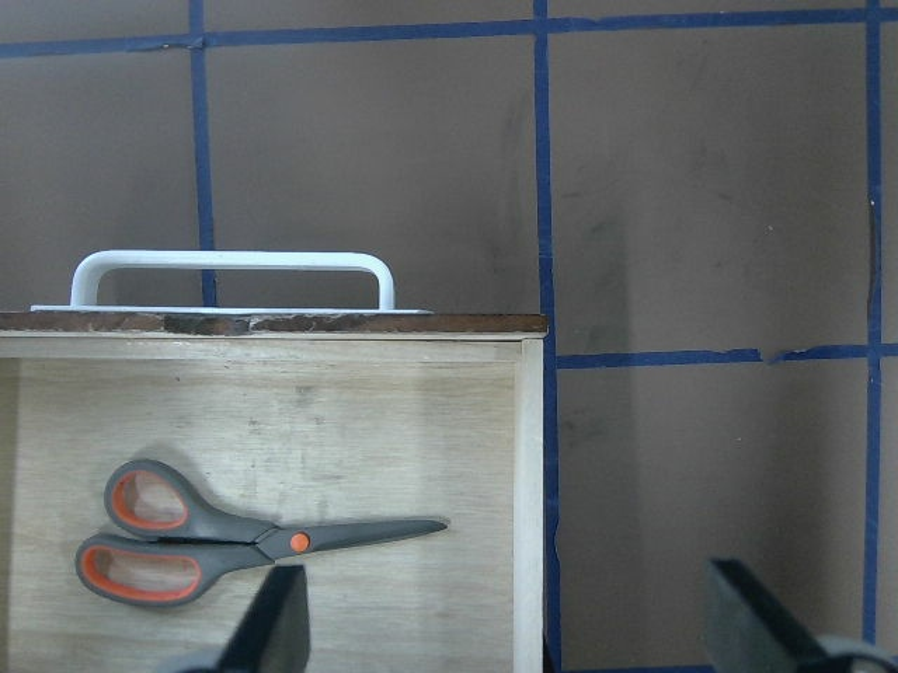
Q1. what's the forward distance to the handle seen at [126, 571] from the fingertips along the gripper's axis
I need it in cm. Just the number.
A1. 19.5

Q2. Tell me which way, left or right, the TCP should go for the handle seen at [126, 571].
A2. left

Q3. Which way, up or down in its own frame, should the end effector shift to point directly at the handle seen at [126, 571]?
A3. down

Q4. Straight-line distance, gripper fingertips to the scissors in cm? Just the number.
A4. 26.0

